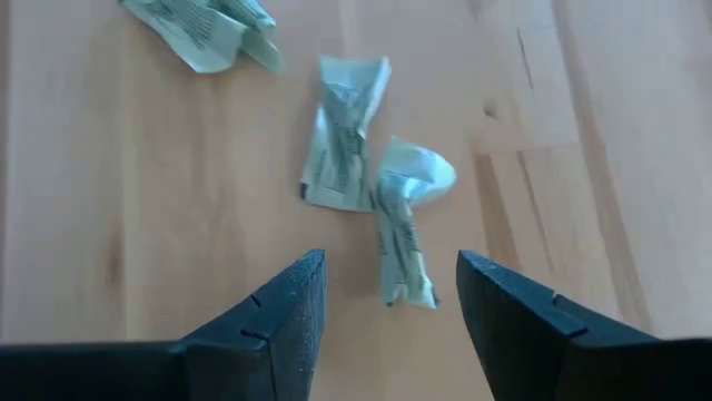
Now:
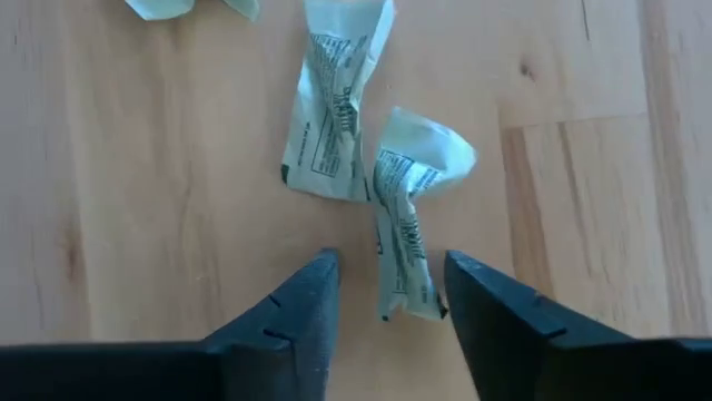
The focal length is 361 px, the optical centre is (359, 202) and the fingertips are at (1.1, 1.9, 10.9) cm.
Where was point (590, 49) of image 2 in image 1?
[534, 96]
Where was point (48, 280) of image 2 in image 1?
[91, 286]
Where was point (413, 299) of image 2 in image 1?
[411, 288]
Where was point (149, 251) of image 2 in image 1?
[183, 258]
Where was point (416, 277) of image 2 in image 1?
[413, 269]
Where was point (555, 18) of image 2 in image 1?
[507, 75]
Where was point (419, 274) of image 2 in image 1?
[416, 266]
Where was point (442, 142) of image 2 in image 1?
[429, 161]
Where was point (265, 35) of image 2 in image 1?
[288, 86]
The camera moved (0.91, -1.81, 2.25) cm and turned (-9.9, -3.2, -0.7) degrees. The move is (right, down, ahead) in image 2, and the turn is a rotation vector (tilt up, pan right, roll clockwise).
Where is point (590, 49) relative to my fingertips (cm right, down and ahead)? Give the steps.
Same point in image 1: (534, 96)
Lens distortion: small
Without the rotation = (534, 96) rotated by (9.9, 3.2, 0.7) degrees = (575, 22)
Shift in y = 22 − 49 = -27 px
Pixels from centre = 22 − 202 = -180 px
Depth = (focal length × move down − pixels from centre × move ahead) ÷ shift = (361 × (-1.81) − (-180) × 2.25) ÷ (-27) = (-653.41 − (-405)) ÷ (-27) = -248.41 ÷ (-27) = 9.2 cm
Right of the camera = (x − centre x) × depth ÷ focal length = (590 − 359) × 9.2 ÷ 361 = 5.9 cm
Down from the camera = (y − centre y) × depth ÷ focal length = (49 − 202) × 9.2 ÷ 361 = -3.9 cm
From the fingertips = (right, down, depth) − fingertips = (5.9, -3.9, 9.2) − (1.1, 1.9, 10.9) = (4.8, -5.8, -1.7) cm
Between the fingers? no
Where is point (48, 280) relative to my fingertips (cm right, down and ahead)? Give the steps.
Same point in image 1: (91, 286)
Lens distortion: small
Without the rotation = (91, 286) rotated by (9.9, 3.2, 0.7) degrees = (126, 217)
Shift in x = 126 − 48 = 78 px
Pixels from centre = 126 − 359 = -233 px
Depth = (focal length × move right − pixels from centre × move ahead) ÷ shift = (361 × 0.91 − (-233) × 2.25) ÷ 78 = (328.51 − (-524.25)) ÷ 78 = 852.76 ÷ 78 = 10.9 cm
Right of the camera = (x − centre x) × depth ÷ focal length = (48 − 359) × 10.9 ÷ 361 = -9.4 cm
Down from the camera = (y − centre y) × depth ÷ focal length = (280 − 202) × 10.9 ÷ 361 = 2.4 cm
From the fingertips = (right, down, depth) − fingertips = (-9.4, 2.4, 10.9) − (1.1, 1.9, 10.9) = (-10.5, 0.5, 0.0) cm
Between the fingers? no
